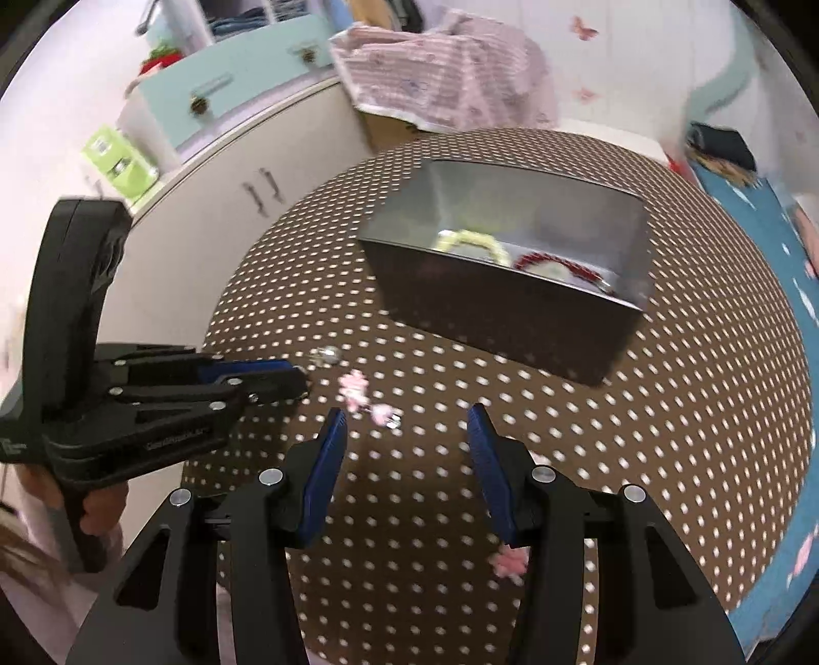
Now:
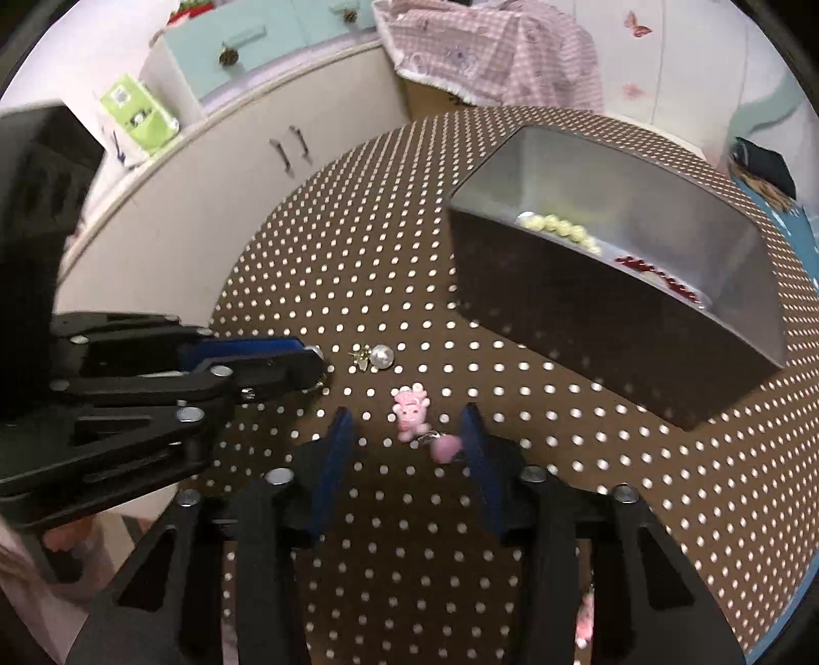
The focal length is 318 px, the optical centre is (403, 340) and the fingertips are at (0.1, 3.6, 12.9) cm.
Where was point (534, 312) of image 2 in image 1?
[444, 309]
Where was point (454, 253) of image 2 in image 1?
[374, 274]
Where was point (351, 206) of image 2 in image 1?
[311, 242]
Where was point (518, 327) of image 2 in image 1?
[434, 322]
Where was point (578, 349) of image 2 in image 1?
[483, 333]
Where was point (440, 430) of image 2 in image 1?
[376, 402]
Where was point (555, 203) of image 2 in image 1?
[467, 219]
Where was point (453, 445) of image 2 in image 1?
[387, 415]
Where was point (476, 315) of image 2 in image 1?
[401, 317]
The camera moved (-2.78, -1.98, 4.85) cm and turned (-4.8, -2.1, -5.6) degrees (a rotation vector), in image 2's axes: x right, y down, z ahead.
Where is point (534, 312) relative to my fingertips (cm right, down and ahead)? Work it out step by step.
Match in image 1: (444, 309)
Lens distortion: too large to triangulate
Depth ~ 12.2 cm
Right of the camera ~ 5.4 cm
Down from the camera ~ -1.2 cm
Offset = (right, down, depth) - fingertips = (5.4, -1.2, 12.2) - (0.1, 3.6, 12.9) = (5.3, -4.8, -0.7) cm
Would the fingertips close on that exact spot? no
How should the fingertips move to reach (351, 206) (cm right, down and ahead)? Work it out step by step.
Match in image 1: (311, 242)
Lens distortion: too large to triangulate
Depth ~ 23.4 cm
Right of the camera ~ -4.1 cm
Down from the camera ~ -10.7 cm
Offset = (right, down, depth) - fingertips = (-4.1, -10.7, 23.4) - (0.1, 3.6, 12.9) = (-4.2, -14.3, 10.5) cm
Would the fingertips close on that exact spot? no
